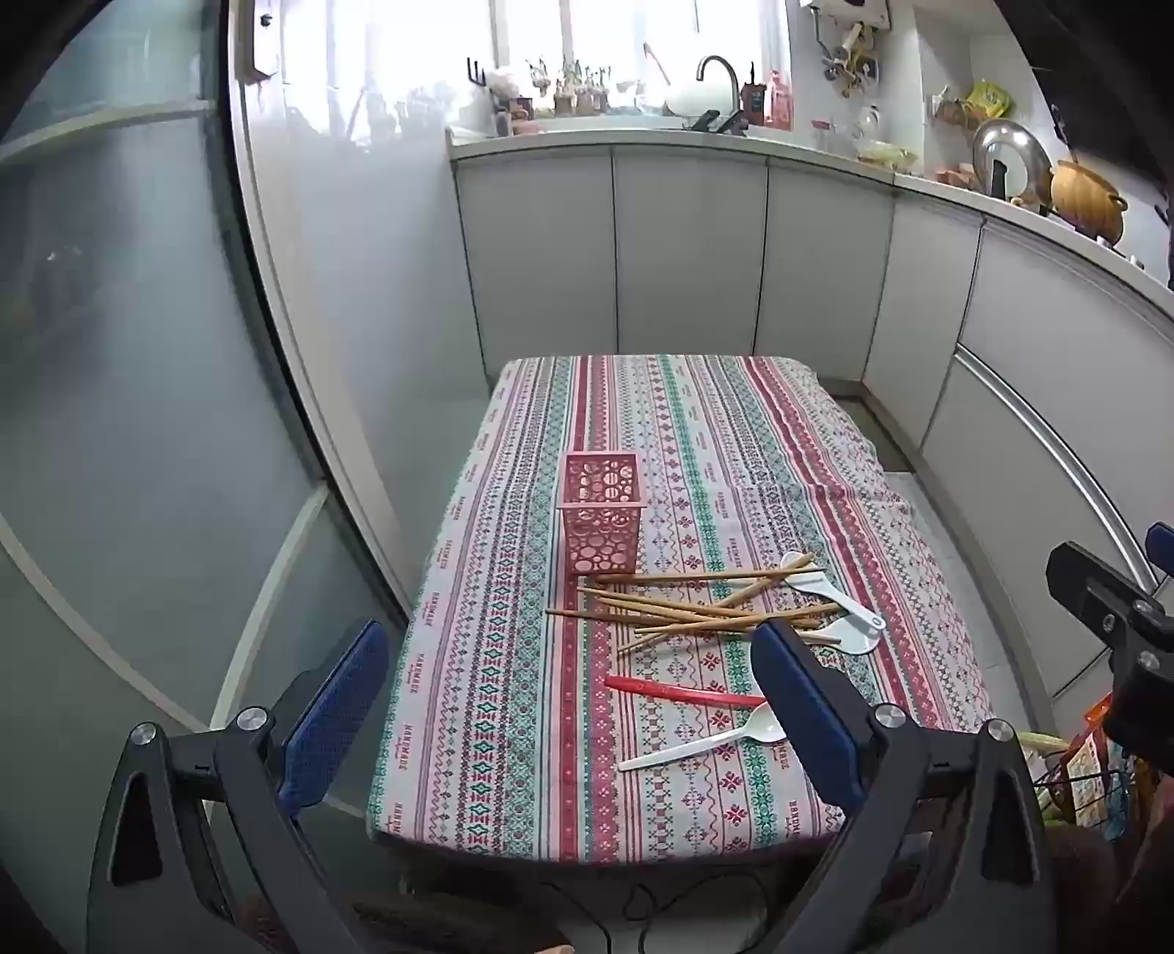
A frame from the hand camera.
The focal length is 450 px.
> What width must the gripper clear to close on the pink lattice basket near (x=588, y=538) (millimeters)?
67 mm.
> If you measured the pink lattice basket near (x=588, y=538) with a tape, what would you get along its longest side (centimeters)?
11.8 cm.
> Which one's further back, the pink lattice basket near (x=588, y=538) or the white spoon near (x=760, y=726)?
The pink lattice basket.
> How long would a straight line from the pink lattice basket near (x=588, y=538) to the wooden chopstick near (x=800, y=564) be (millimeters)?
231 mm.
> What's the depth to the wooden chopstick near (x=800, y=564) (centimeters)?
43.4 cm.
